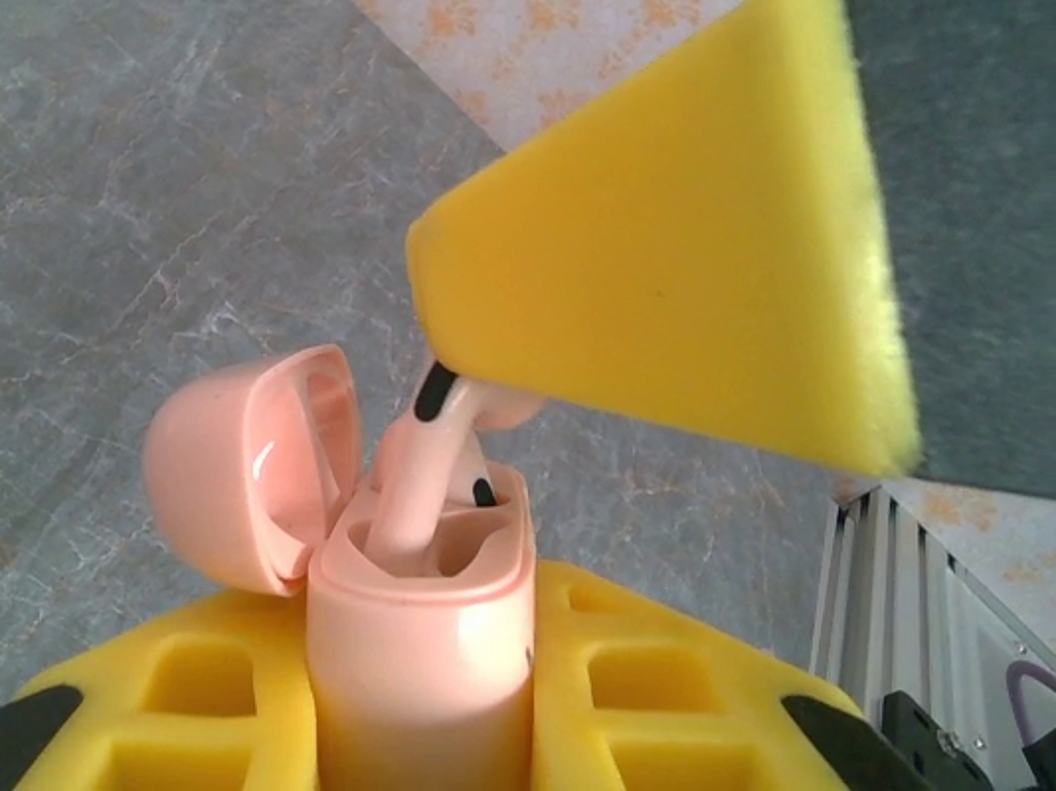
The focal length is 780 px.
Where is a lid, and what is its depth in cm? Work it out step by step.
Location: (254, 449)
Edge pixels: (234, 369), (288, 594)
Size in the image = √((288 - 234)² + (594 - 369)²) = 231 px
Actual size ≈ 2.1 cm
Distance = focal length × actual size / size in the image = 780 × 2.1 / 231 = 7.1 cm
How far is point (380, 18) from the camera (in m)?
0.710
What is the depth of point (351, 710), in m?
0.062
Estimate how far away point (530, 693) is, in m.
0.065
